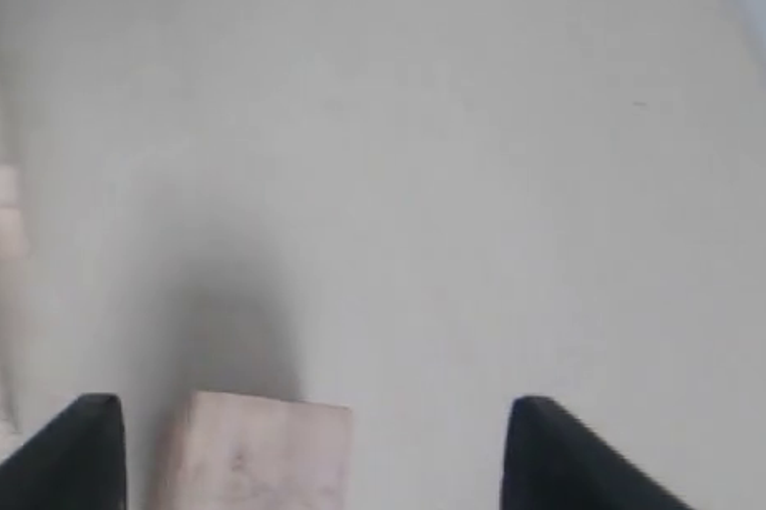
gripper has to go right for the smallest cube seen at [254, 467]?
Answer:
no
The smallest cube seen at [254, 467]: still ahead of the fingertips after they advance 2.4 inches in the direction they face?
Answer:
yes
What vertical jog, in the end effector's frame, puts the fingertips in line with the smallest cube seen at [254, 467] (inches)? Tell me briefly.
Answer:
That's 2.8 inches down, gripper frame.
